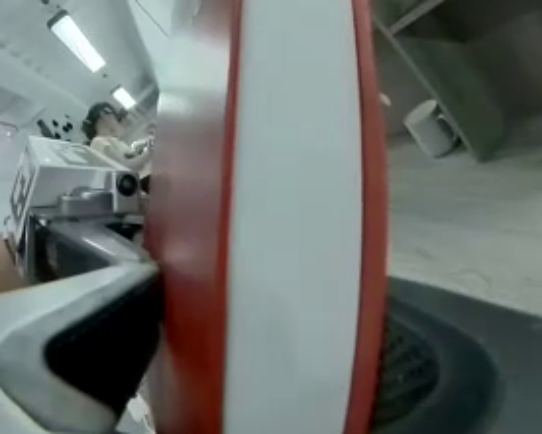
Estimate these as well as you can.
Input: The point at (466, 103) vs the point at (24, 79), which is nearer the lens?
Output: point at (466, 103)
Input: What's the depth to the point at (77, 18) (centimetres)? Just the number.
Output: 207.6
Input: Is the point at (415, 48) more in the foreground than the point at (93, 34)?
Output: Yes
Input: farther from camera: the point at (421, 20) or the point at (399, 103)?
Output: point at (399, 103)
